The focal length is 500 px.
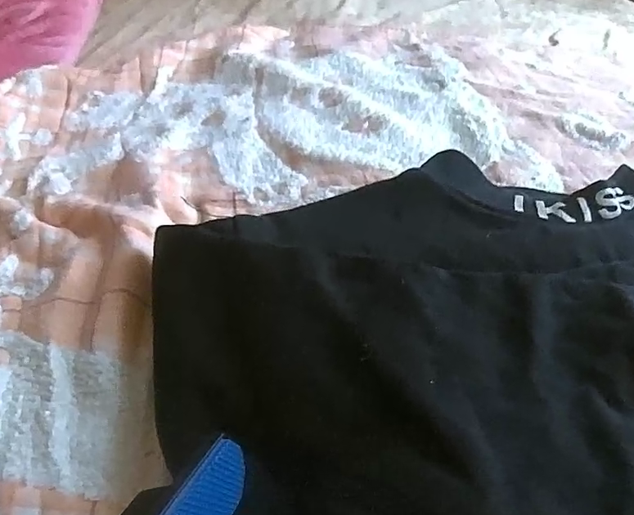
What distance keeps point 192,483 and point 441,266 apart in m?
0.16

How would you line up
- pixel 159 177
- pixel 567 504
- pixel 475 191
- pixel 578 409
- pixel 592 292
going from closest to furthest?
1. pixel 567 504
2. pixel 578 409
3. pixel 592 292
4. pixel 475 191
5. pixel 159 177

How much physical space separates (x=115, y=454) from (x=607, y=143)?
1.257 feet

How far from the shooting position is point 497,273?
21.3 centimetres

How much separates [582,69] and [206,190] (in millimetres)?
437

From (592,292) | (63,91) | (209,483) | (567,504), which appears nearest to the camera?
(209,483)

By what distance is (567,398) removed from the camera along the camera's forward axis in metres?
0.16

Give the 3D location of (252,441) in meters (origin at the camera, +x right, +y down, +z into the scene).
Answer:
(-0.022, 0.057, 0.153)

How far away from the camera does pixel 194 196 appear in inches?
11.34

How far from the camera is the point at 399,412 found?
15.4cm

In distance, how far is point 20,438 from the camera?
6.95 inches

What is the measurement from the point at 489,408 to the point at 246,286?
0.10 metres

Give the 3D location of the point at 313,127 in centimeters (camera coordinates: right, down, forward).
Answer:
(-0.5, -9.0, 34.5)

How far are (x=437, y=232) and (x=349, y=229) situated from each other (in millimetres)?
42

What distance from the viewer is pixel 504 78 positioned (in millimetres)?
428

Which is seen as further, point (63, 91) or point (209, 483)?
point (63, 91)

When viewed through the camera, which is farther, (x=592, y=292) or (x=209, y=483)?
(x=592, y=292)

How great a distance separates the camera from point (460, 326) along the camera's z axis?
7.31 inches

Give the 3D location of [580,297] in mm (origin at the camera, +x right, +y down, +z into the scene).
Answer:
(114, 16, 199)

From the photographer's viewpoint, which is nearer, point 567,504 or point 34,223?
point 567,504

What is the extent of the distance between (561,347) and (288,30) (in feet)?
1.55

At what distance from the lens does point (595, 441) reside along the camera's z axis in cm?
14.7

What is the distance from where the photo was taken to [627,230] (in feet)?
0.80
